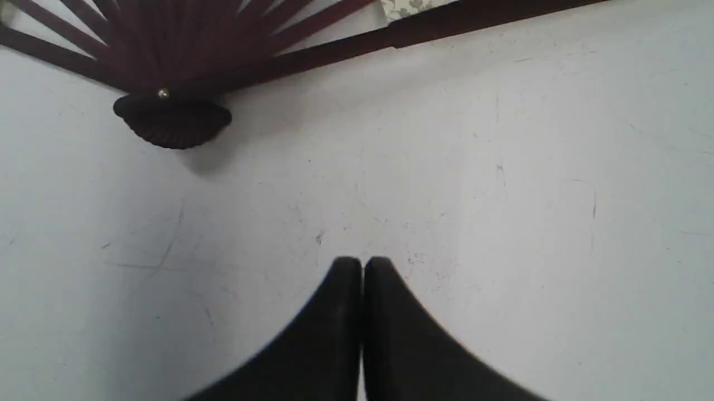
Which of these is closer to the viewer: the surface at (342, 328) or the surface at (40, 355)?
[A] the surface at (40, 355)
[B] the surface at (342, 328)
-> [B]
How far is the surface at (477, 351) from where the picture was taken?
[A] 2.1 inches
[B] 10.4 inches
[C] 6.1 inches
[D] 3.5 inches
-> [B]
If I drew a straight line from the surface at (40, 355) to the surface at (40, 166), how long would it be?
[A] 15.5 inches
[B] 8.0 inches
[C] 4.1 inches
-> [C]
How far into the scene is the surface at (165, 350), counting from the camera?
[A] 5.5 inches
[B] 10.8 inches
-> [B]
